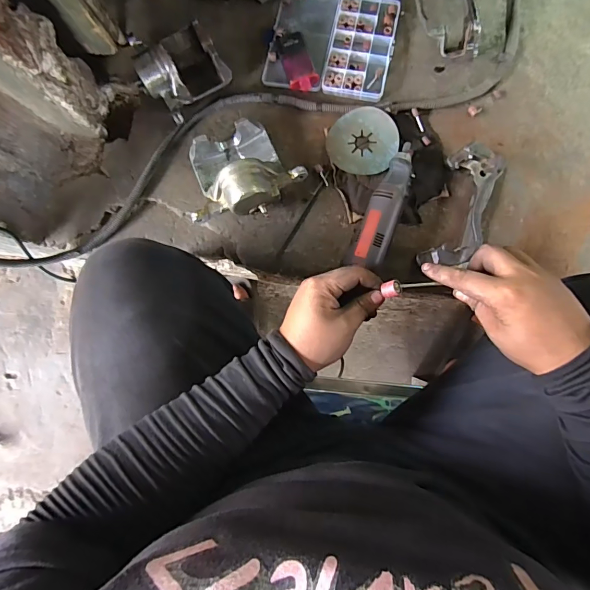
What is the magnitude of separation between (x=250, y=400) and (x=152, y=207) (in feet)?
1.426

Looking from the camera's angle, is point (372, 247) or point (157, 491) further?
point (372, 247)

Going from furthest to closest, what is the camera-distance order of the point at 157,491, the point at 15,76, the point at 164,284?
the point at 15,76 > the point at 164,284 > the point at 157,491

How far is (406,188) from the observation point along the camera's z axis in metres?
0.541

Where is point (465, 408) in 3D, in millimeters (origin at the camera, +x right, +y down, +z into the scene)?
(167, 109, 385)

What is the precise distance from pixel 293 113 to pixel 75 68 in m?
0.327

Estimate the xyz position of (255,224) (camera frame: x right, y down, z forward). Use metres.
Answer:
(-0.059, -0.112, 0.600)

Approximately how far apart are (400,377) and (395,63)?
22.45 inches

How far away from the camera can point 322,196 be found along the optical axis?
59.6 centimetres

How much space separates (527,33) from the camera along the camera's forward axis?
600 mm

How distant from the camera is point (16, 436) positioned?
0.839m

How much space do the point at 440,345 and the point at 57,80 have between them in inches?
30.68

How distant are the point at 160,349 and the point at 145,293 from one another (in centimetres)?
5.2

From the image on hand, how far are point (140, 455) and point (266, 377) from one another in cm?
10.9

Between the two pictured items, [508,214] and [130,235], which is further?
[130,235]

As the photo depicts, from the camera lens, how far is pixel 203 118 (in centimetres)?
61.8

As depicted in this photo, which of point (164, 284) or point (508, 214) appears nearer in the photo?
point (164, 284)

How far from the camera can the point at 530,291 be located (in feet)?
0.969

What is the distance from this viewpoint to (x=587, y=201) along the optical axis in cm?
56.2

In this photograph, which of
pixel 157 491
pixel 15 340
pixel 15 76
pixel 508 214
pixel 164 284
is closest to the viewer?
pixel 157 491

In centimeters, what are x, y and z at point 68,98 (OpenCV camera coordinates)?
(-32.6, -28.6, 55.9)

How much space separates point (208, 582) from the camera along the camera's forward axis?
19.0cm

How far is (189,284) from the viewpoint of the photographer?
0.383 meters
